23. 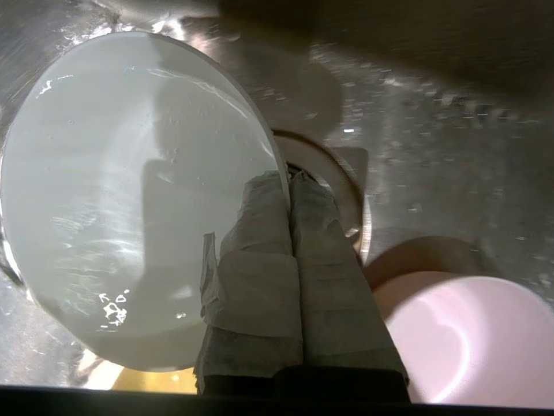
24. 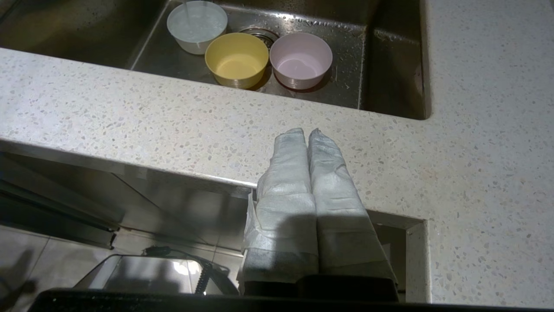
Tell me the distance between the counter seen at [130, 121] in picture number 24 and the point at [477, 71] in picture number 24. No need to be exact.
My estimate is 33cm.

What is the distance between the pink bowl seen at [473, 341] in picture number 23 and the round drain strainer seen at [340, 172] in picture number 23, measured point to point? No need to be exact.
The distance is about 14cm.

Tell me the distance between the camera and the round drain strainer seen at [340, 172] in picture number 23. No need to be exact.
23cm from the camera.

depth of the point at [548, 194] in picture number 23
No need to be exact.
The camera is 25cm from the point at [548, 194] in picture number 23.

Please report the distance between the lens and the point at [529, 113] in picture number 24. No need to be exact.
It's about 26cm away.

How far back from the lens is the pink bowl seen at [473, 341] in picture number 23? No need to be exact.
Estimated at 25cm.

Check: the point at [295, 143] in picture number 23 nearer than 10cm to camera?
Nope.

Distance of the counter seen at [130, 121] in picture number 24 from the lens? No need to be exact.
I'd say 23cm.

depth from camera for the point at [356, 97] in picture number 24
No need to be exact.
The camera is 51cm from the point at [356, 97] in picture number 24.

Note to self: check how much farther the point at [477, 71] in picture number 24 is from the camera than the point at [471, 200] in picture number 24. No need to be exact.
About 6cm.

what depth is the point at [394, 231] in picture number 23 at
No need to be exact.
Looks like 24cm.

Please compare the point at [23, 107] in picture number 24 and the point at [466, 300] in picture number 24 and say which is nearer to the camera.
The point at [466, 300] in picture number 24 is closer.

